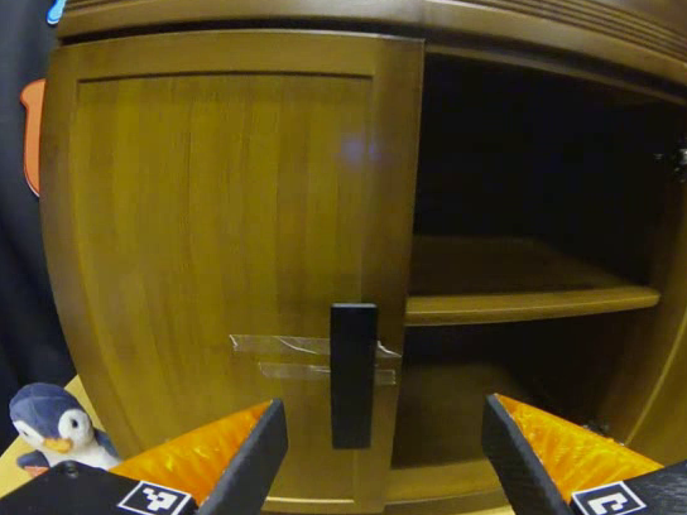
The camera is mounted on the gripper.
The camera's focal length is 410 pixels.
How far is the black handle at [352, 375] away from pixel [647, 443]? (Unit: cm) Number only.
32.4
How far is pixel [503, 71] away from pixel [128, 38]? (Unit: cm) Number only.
26.1
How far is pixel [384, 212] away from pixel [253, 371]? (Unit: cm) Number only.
16.5
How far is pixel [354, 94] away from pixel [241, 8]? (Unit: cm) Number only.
9.6
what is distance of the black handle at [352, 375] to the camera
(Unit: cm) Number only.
27.1
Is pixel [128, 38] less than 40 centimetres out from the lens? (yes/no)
Yes.
